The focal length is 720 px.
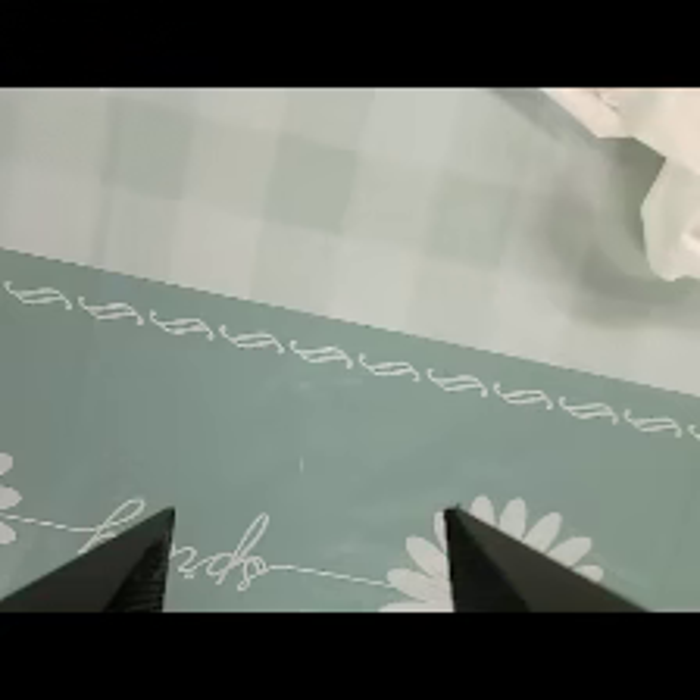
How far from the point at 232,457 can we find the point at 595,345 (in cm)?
19.5

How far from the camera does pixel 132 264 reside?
351mm

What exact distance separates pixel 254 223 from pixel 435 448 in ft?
0.485

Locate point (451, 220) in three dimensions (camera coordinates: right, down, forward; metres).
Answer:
(0.072, -0.082, 0.350)

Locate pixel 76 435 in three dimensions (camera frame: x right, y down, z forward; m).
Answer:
(-0.116, 0.024, 0.366)

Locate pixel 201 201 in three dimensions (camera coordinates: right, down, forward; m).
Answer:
(-0.049, -0.091, 0.346)

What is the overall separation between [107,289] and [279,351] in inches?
3.54

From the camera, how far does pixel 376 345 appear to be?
363 mm

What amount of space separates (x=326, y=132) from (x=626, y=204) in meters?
0.151

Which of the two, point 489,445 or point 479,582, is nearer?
point 479,582

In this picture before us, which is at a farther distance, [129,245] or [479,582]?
[129,245]

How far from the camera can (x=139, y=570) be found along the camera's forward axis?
0.531 ft

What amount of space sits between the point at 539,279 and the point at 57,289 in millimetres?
238

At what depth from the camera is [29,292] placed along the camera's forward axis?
351 millimetres

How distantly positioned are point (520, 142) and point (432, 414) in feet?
0.456

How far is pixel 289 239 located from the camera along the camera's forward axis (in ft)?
1.149

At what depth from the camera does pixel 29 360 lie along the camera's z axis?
35.7 centimetres

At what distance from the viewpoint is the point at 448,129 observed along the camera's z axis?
340 millimetres

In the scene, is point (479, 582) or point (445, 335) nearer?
point (479, 582)

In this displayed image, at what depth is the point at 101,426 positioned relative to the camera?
365 mm

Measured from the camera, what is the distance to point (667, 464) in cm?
38.2
